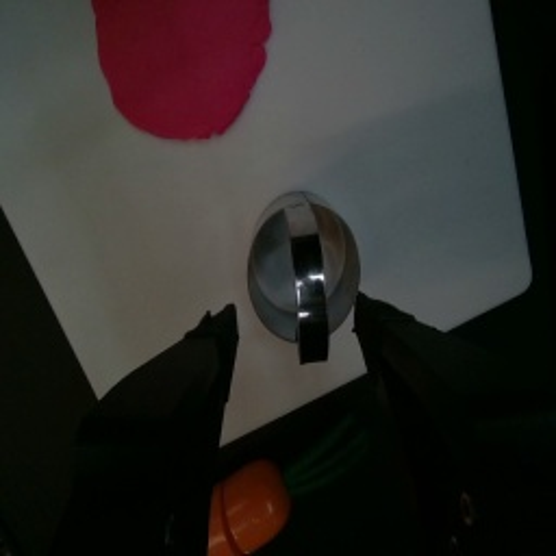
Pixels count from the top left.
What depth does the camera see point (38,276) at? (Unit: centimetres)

~18.0 centimetres

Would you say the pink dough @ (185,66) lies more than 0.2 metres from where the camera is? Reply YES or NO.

NO

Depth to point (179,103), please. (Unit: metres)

~0.166 metres

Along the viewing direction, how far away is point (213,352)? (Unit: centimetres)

~10.9 centimetres

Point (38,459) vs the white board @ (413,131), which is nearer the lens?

The white board @ (413,131)

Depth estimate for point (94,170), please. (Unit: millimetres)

~170 millimetres

